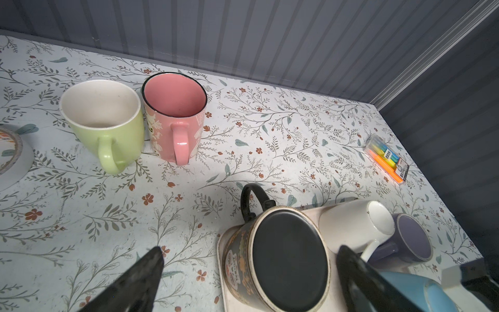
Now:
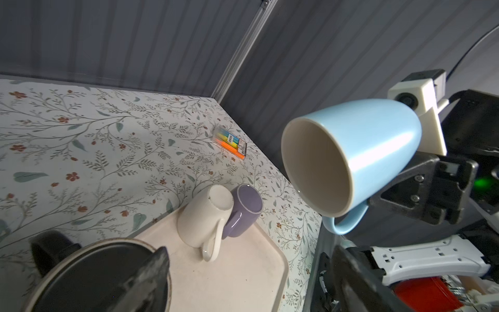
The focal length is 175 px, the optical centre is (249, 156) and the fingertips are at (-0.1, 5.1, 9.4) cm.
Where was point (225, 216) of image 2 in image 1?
[380, 240]
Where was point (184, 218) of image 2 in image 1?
[326, 218]
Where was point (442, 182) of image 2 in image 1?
out of view
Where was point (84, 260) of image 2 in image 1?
[279, 215]
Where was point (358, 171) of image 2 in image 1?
out of view
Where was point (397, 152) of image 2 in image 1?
out of view
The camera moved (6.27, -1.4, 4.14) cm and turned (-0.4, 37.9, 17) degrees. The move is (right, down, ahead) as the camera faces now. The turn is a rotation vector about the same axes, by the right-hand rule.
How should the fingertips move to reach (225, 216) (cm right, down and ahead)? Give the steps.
Same point in image 1: (380, 240)
Lens distortion: small
Without the rotation = (380, 240) rotated by (0.4, -37.9, -17) degrees = (260, 202)
Parallax in x = 260 - 225 = 35 px
Pixels from centre = 260 - 249 = 11 px
Depth = (focal length * move right - pixels from centre * move ahead) / parallax = (175 * 6.27 - 11 * 4.14) / 35 = (1097.25 - 45.54) / 35 = 1051.71 / 35 = 30.0 cm
Right of the camera ≈ -4.2 cm
Down from the camera ≈ 9.6 cm
Offset = (right, down, depth) - fingertips = (-4.2, 9.6, 30.0) - (-0.1, 5.1, 9.4) = (-4.1, 4.5, 20.6) cm
Would closing now pinch that exact spot? no
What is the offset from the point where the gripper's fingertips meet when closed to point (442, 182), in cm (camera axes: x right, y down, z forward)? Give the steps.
Same point in image 1: out of view, so can't triangulate
Estimated depth ≈ 18.1 cm
Right of the camera ≈ 20.0 cm
Down from the camera ≈ 2.5 cm
Offset = (right, down, depth) - fingertips = (20.0, 2.5, 18.1) - (-0.1, 5.1, 9.4) = (20.1, -2.6, 8.7) cm
Would closing now pinch that exact spot? no
